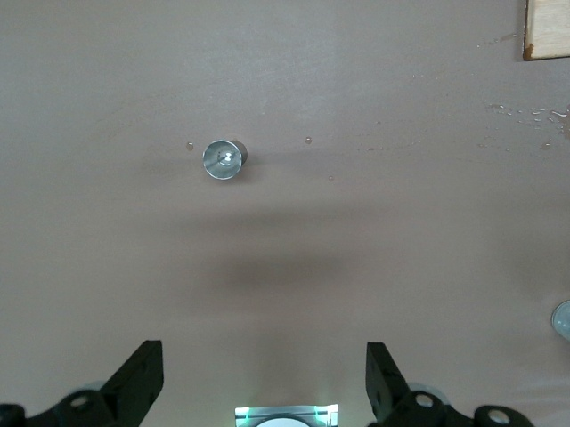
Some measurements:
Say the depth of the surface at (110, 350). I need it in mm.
About 614mm.
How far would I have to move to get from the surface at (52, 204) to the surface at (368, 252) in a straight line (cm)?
That's roughly 52.0cm.
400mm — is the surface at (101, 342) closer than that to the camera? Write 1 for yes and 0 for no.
0
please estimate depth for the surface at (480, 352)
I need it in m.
That's 0.635m.
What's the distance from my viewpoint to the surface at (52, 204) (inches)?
21.6in or so.
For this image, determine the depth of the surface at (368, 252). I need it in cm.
About 58.1cm.
